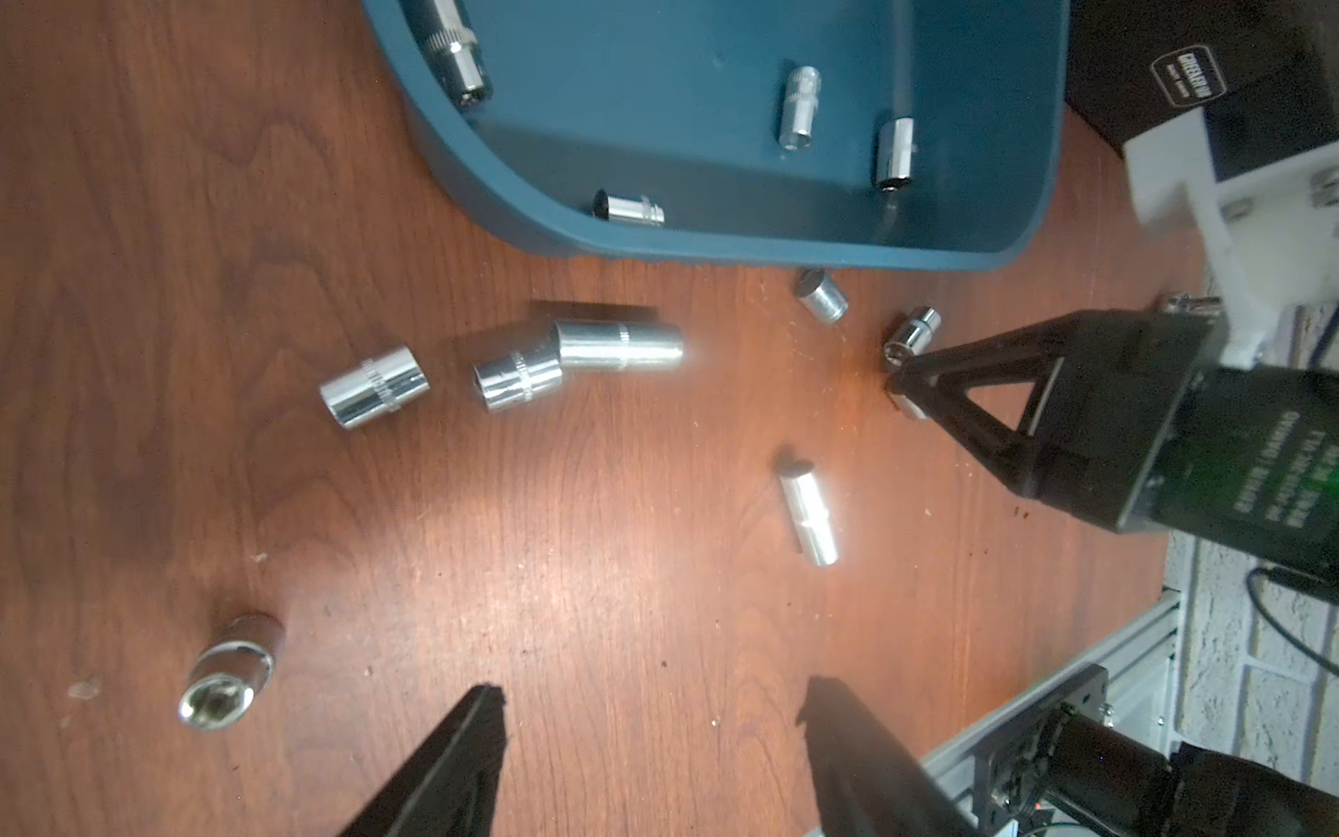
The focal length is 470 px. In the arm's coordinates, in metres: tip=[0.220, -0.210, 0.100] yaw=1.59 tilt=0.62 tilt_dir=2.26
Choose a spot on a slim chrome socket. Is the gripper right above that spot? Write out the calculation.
Slim chrome socket: at (388, 381)
Where the gripper would land: (542, 547)
Gap right in the picture: about -0.047 m
Gap up in the picture: about 0.058 m
Picture right, in the arm's axes = (cos(yaw), sin(yaw)) = (cos(1.59), sin(1.59)) = (-0.019, 1.000)
Picture up, in the arm's axes = (-sin(yaw), cos(yaw)) = (-1.000, -0.019)
Move = gap right * picture right + gap up * picture up = -0.047 * (-0.019, 1.000) + 0.058 * (-1.000, -0.019) = (-0.057, -0.048) m
New position = tip + move = (0.220, -0.210) + (-0.057, -0.048) = (0.163, -0.258) m
Distance to move = sqrt((-0.057)^2 + (-0.048)^2) = 0.075 m
Lined up (within 0.02 m)? 0.075 >= 0.02, so no
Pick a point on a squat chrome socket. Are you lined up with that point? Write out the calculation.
Squat chrome socket: at (234, 667)
Where the gripper would land: (542, 547)
Gap right in the picture: about -0.083 m
Gap up in the picture: about -0.006 m
Picture right, in the arm's axes = (cos(yaw), sin(yaw)) = (cos(1.59), sin(1.59)) = (-0.019, 1.000)
Picture up, in the arm's axes = (-sin(yaw), cos(yaw)) = (-1.000, -0.019)
Move = gap right * picture right + gap up * picture up = -0.083 * (-0.019, 1.000) + (-0.006) * (-1.000, -0.019) = (0.008, -0.083) m
New position = tip + move = (0.220, -0.210) + (0.008, -0.083) = (0.228, -0.293) m
Distance to move = sqrt(0.008^2 + (-0.083)^2) = 0.083 m
Lined up (within 0.02 m)? 0.083 >= 0.02, so no
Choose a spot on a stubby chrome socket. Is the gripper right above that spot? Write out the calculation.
Stubby chrome socket: at (802, 85)
Where the gripper would land: (542, 547)
Gap right in the picture: about 0.105 m
Gap up in the picture: about 0.169 m
Picture right, in the arm's axes = (cos(yaw), sin(yaw)) = (cos(1.59), sin(1.59)) = (-0.019, 1.000)
Picture up, in the arm's axes = (-sin(yaw), cos(yaw)) = (-1.000, -0.019)
Move = gap right * picture right + gap up * picture up = 0.105 * (-0.019, 1.000) + 0.169 * (-1.000, -0.019) = (-0.171, 0.102) m
New position = tip + move = (0.220, -0.210) + (-0.171, 0.102) = (0.049, -0.108) m
Distance to move = sqrt((-0.171)^2 + 0.102^2) = 0.199 m
Lined up (within 0.02 m)? 0.199 >= 0.02, so no
